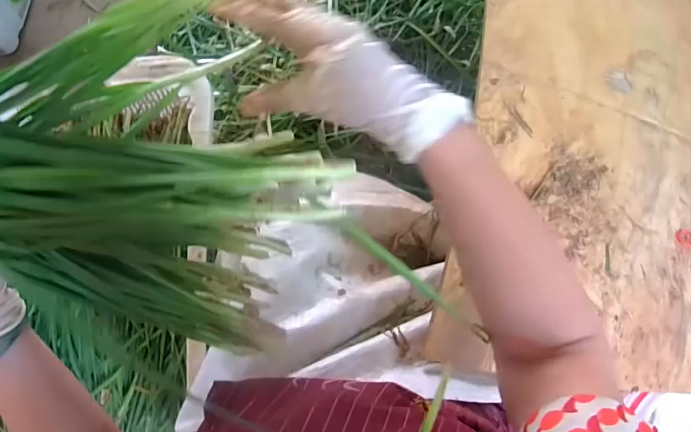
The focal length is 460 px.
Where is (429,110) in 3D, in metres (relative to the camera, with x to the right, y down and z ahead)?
(0.049, -0.059, 0.256)

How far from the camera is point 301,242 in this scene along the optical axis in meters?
0.469

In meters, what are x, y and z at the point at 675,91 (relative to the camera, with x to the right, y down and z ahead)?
(0.444, -0.142, 0.472)

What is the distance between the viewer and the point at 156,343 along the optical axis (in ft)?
1.990

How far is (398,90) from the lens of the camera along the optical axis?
25.4 centimetres

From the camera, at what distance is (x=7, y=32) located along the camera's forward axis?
0.835m

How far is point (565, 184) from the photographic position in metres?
0.441

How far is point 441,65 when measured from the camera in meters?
0.772

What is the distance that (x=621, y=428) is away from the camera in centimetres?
20.3

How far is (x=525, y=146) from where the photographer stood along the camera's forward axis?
0.446m

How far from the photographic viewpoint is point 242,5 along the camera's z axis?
0.273 meters

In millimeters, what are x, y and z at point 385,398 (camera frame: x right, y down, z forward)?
(30, 122, 291)

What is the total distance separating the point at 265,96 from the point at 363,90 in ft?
0.224
